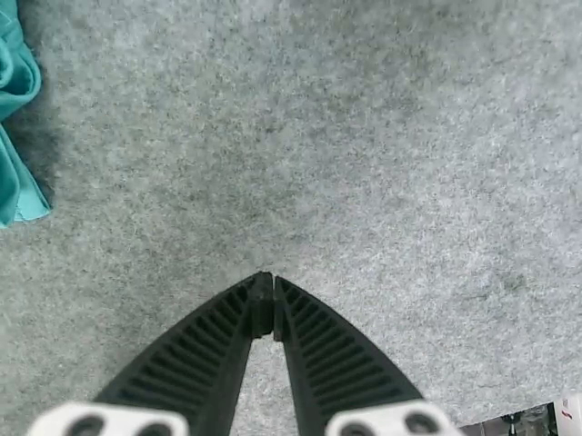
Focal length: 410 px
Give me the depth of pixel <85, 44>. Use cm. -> Roughly 19.8 centimetres.
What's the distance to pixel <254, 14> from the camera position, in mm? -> That's 197 millimetres.
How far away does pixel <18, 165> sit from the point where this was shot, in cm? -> Approximately 20.4 centimetres.
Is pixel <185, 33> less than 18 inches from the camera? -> yep
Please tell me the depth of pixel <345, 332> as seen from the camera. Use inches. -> Approximately 4.1 inches.
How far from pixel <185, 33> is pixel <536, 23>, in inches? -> Straight line: 6.8 inches.
